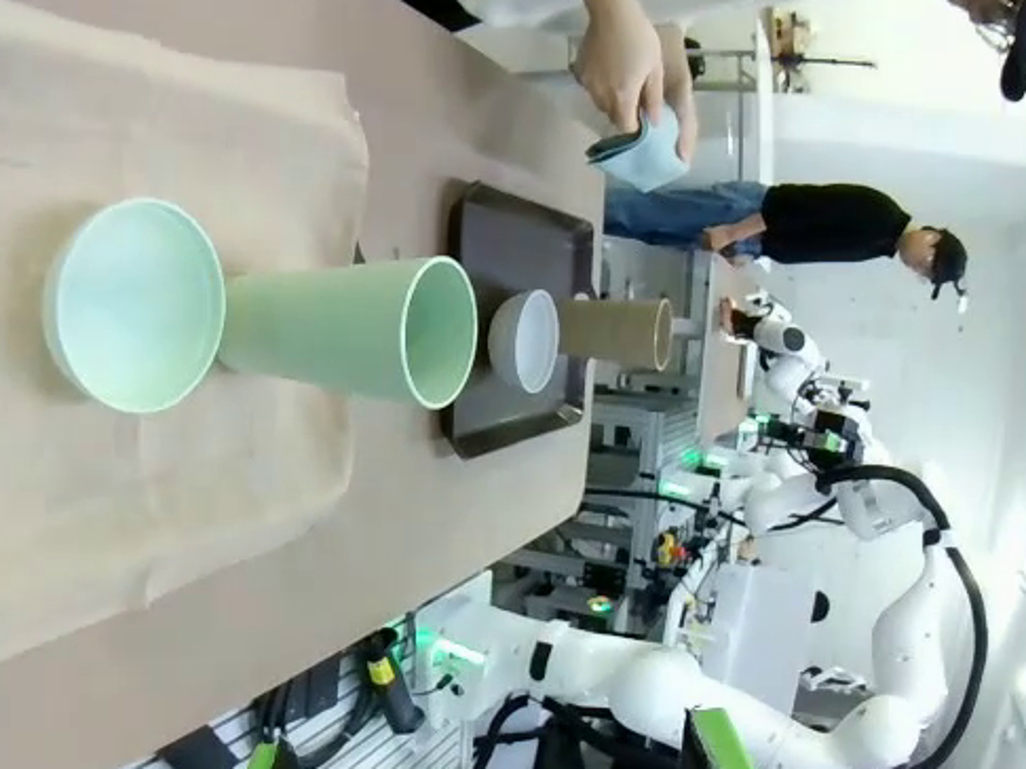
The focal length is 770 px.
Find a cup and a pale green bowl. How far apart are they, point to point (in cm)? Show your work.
Cup: at (387, 330), depth ≈ 42.6 cm
Pale green bowl: at (134, 320), depth ≈ 43.2 cm
Difference in the image plane ≈ 15.5 cm
Depth difference = 43.2 − 42.6 = 0.6 cm
Total distance = √(difference in the image plane² + depth difference²) = √(15.5² + 0.6²) = 15.5 cm
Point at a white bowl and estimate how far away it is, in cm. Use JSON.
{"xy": [522, 336], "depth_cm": 90.0}
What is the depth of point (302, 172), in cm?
59.1
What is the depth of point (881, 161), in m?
3.981
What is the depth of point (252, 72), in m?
0.521
